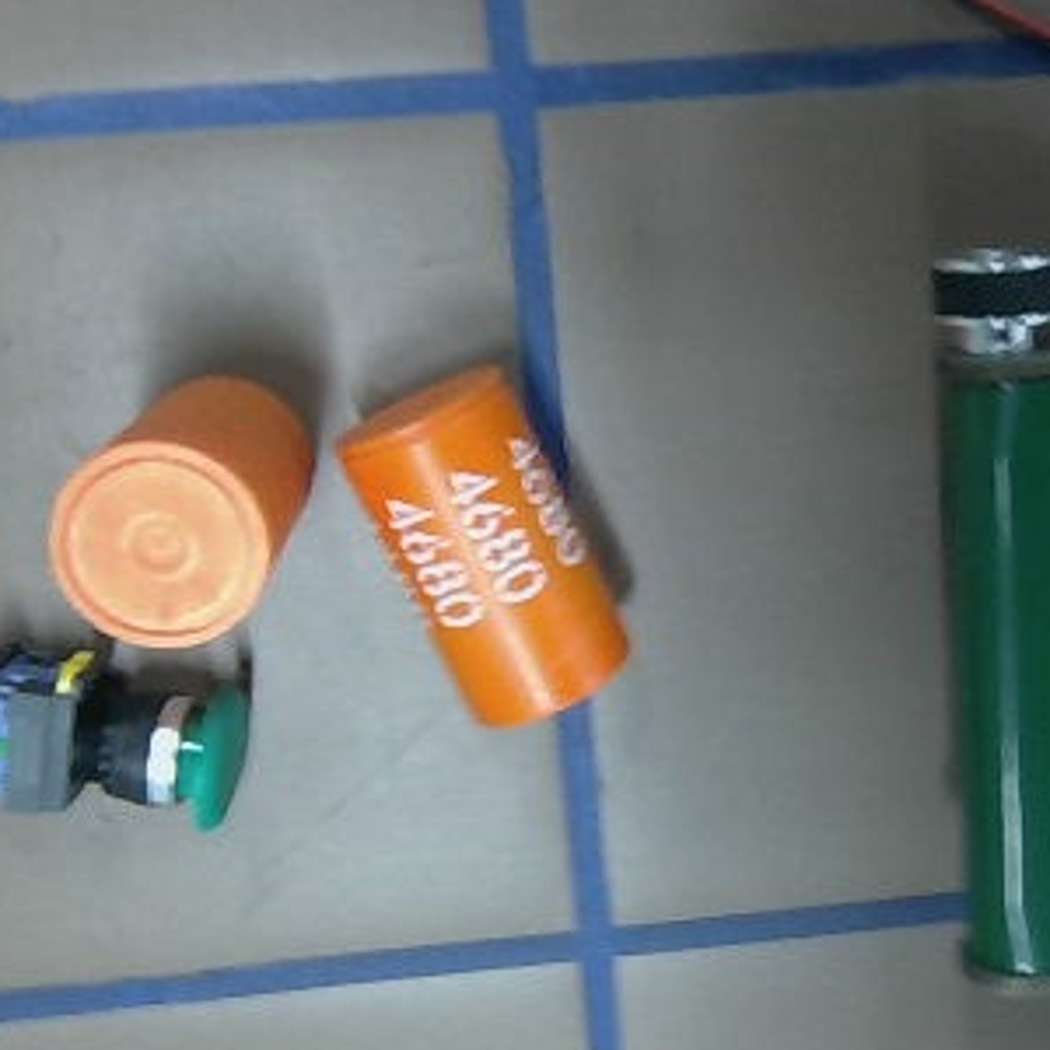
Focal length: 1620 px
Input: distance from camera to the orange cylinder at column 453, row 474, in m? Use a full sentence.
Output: Seen from the camera, the orange cylinder at column 453, row 474 lies at a depth of 0.380 metres.
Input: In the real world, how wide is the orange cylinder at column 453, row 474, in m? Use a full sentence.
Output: The real-world width of the orange cylinder at column 453, row 474 is close to 0.042 metres.
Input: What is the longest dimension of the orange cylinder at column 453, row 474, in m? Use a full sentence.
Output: The estimate for the length of the orange cylinder at column 453, row 474 is 0.084 metres.
